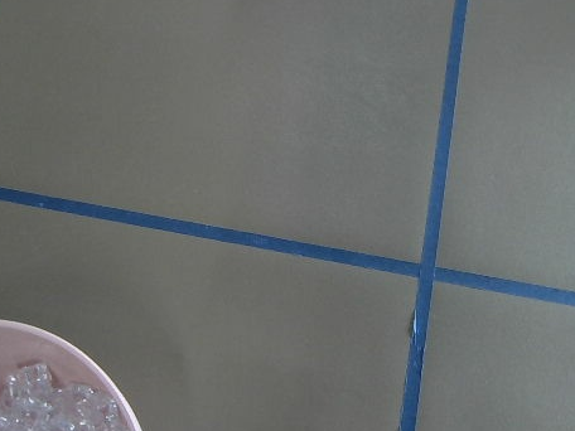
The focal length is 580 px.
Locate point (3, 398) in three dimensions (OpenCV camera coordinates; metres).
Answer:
(-0.178, 0.115, 0.367)

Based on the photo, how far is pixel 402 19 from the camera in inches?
18.98

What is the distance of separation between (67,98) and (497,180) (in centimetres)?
34.3

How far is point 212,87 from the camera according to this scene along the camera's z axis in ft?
1.533

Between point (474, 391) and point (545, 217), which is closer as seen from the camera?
point (474, 391)

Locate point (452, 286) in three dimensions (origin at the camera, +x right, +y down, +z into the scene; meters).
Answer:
(0.116, 0.050, 0.414)

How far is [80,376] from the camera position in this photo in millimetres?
356

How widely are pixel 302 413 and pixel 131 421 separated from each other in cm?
12.8

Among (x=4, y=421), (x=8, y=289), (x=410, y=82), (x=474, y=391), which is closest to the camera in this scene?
(x=4, y=421)

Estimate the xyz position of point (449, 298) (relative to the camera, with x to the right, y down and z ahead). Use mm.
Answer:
(114, 58, 411)

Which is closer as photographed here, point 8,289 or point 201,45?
point 8,289

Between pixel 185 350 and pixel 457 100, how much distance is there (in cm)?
28.0

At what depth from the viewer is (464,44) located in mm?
473

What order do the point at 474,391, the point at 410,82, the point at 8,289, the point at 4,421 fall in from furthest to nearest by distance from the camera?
1. the point at 410,82
2. the point at 8,289
3. the point at 474,391
4. the point at 4,421

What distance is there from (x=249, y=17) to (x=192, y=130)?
113mm

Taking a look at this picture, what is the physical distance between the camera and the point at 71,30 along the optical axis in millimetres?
487

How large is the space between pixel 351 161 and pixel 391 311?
4.58 inches

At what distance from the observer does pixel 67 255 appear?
1.402 ft

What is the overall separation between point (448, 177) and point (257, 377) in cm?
20.2

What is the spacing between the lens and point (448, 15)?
48.2cm

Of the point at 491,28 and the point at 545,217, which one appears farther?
the point at 491,28

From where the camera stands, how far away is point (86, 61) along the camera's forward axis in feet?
1.567

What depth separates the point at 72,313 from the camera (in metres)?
0.414
